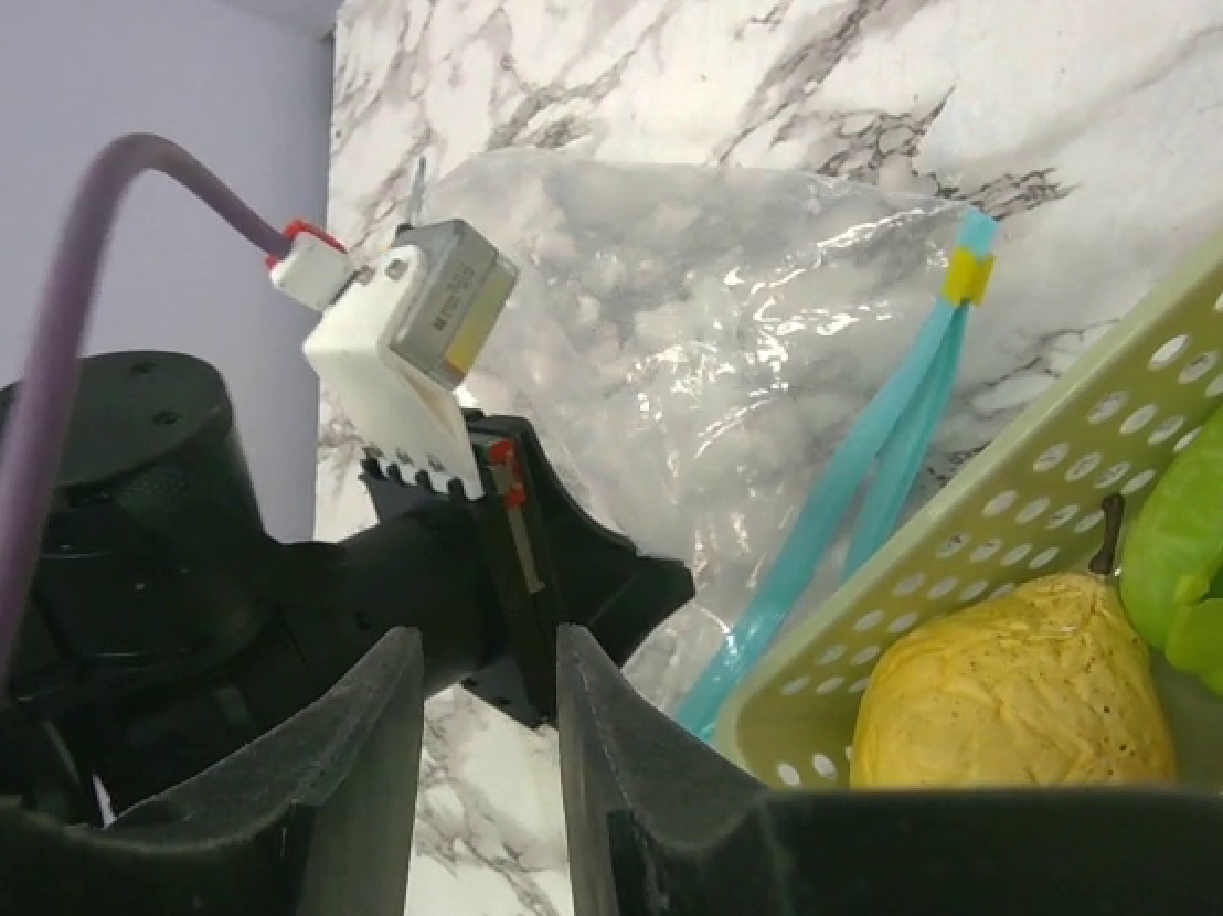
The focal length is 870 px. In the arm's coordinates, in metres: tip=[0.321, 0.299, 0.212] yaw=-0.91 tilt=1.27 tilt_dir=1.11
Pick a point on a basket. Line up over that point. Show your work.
Basket: pixel (1018, 517)
Where the gripper would land: (901, 652)
Gap right in the picture ≈ 0.028 m
Gap up in the picture ≈ 0.031 m
Picture right, in the arm's axes = (cos(yaw), sin(yaw)) = (cos(-0.91), sin(-0.91)) = (0.614, -0.790)
Picture up, in the arm's axes = (-sin(yaw), cos(yaw)) = (0.790, 0.614)
Move = gap right × picture right + gap up × picture up = 0.028 × (0.614, -0.790) + 0.031 × (0.790, 0.614) = (0.042, -0.003) m
Goal = tip + move = (0.321, 0.299) + (0.042, -0.003) = (0.363, 0.296) m
Length of the move = √(0.042² + (-0.003)²) = 0.042 m
Lined up before the move (within 0.02 m)? 0.042 ≥ 0.02, so no
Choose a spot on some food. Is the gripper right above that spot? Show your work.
Food: pixel (1018, 689)
Where the gripper would land: (901, 652)
Gap right in the picture ≈ 0.027 m
Gap up in the picture ≈ -0.009 m
Picture right, in the arm's axes = (cos(yaw), sin(yaw)) = (cos(-0.91), sin(-0.91)) = (0.614, -0.790)
Picture up, in the arm's axes = (-sin(yaw), cos(yaw)) = (0.790, 0.614)
Move = gap right × picture right + gap up × picture up = 0.027 × (0.614, -0.790) + (-0.009) × (0.790, 0.614) = (0.009, -0.027) m
Goal = tip + move = (0.321, 0.299) + (0.009, -0.027) = (0.330, 0.272) m
Length of the move = √(0.009² + (-0.027)²) = 0.028 m
Lined up (within 0.02 m)? 0.028 ≥ 0.02, so no
